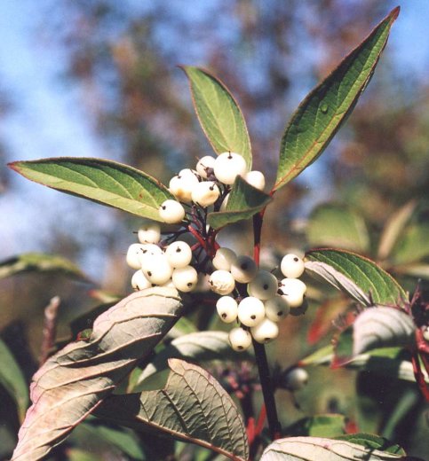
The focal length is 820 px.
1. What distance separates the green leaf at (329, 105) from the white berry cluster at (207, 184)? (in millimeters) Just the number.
34
